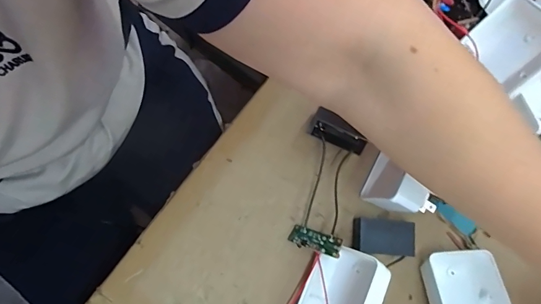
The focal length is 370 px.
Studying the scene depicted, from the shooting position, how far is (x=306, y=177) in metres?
0.328

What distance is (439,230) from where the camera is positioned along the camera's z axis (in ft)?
1.090

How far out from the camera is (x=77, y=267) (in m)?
0.475

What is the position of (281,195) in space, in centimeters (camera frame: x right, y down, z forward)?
(0.9, 3.8, 32.3)

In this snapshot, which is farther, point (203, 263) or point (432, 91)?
point (203, 263)

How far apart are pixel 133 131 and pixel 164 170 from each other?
0.217 ft

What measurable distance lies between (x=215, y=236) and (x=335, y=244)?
9.8 centimetres

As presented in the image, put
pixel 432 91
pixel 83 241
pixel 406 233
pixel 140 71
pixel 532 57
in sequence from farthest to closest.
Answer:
pixel 83 241
pixel 140 71
pixel 406 233
pixel 532 57
pixel 432 91

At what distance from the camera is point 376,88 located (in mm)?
200

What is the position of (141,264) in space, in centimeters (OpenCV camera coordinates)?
(-10.4, 9.1, 30.1)

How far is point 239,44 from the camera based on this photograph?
0.196m

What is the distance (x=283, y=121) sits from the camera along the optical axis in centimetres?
33.7

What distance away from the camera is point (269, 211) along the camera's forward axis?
31.9 centimetres

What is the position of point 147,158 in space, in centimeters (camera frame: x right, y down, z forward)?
(-16.6, 0.9, 50.3)

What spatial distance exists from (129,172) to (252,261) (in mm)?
266

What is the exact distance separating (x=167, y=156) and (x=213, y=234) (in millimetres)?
225

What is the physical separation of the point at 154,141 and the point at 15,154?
8.55 inches

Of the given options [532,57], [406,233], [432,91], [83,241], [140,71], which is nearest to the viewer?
[432,91]

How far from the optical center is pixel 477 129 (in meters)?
0.194

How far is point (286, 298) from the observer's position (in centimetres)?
30.4

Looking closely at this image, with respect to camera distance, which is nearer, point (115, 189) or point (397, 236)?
point (397, 236)

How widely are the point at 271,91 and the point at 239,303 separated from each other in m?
0.183
